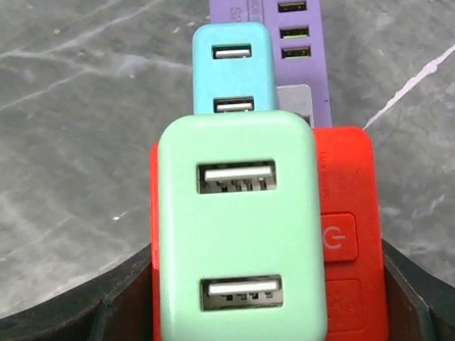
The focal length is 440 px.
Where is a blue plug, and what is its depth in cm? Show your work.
Location: (235, 65)
Opposite edges: (192, 70), (273, 65)
Apparent span = √((273 − 192)² + (70 − 65)²) = 81 px
True span ≈ 2.5 cm
Distance from the camera = focal length × true span / apparent span = 440 × 2.5 / 81 = 13.6 cm
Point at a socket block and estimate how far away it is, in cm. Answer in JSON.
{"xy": [349, 236], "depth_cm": 11.4}
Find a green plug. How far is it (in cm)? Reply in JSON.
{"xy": [242, 240], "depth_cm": 9.6}
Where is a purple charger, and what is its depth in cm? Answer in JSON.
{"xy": [298, 10], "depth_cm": 19.3}
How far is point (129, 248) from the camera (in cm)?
22.3
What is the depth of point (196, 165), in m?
0.098
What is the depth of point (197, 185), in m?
0.098
